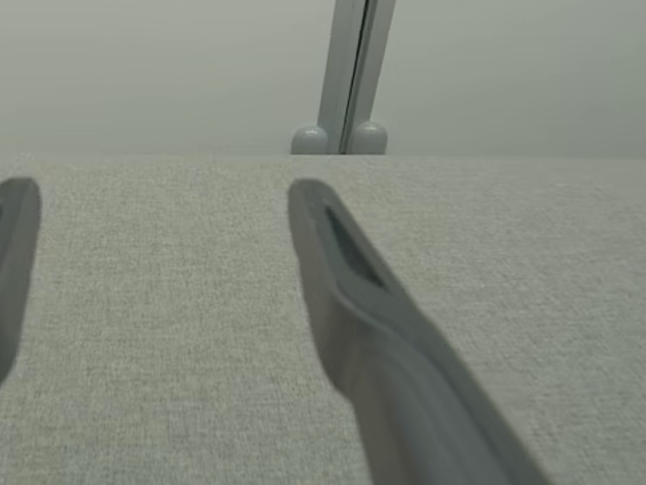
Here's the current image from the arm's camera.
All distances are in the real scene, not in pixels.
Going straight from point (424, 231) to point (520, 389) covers 4.3 inches.
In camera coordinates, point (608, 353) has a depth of 12.1 inches.
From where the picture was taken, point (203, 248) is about 13.1 inches away.
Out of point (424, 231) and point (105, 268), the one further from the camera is point (424, 231).
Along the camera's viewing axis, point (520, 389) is 11.1 inches out.
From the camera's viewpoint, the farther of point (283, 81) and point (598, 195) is point (283, 81).
